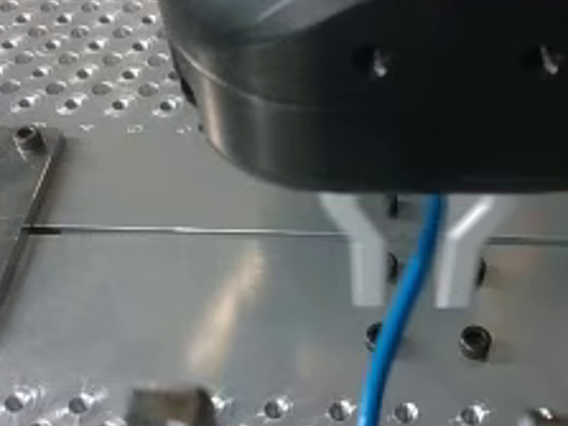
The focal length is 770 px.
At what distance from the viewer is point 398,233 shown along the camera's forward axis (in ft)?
0.908

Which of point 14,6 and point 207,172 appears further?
point 14,6

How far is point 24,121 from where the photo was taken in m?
0.336

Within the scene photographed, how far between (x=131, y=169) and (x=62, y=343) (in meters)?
0.080

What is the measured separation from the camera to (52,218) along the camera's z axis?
297mm

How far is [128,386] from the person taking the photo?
246 mm

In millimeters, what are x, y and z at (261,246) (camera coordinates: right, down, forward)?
(-8, 12, 279)

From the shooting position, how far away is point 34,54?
14.43 inches

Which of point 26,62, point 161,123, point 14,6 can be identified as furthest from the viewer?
point 14,6

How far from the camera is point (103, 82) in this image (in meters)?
0.349

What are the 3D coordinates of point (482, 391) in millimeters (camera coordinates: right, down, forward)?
(61, 55, 232)

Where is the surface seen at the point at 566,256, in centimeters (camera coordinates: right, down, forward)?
(9.9, 1.5, 26.3)

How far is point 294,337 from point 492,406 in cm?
6.7

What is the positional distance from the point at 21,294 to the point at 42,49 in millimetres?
139

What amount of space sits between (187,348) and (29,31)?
0.650 feet

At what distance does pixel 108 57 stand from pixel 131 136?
0.056 m

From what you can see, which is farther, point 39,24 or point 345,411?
point 39,24

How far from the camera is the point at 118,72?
0.353 metres

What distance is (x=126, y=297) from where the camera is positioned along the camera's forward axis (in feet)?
0.883

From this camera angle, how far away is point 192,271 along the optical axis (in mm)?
274

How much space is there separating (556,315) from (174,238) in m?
0.137

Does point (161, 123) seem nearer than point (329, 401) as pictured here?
No

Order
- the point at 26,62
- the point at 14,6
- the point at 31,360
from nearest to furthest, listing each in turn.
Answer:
the point at 31,360
the point at 26,62
the point at 14,6
